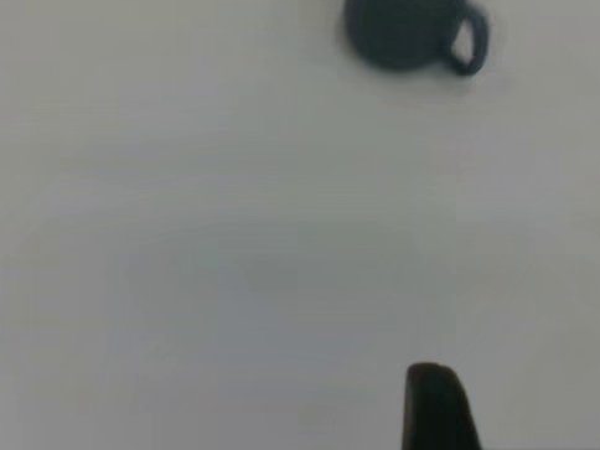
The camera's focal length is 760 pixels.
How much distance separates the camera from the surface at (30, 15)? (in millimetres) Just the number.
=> 638
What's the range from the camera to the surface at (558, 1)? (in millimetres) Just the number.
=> 643
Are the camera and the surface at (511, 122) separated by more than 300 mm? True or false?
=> True
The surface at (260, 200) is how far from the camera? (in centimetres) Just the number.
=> 56.2
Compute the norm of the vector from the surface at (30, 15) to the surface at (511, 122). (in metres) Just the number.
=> 0.399
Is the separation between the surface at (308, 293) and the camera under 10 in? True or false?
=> False
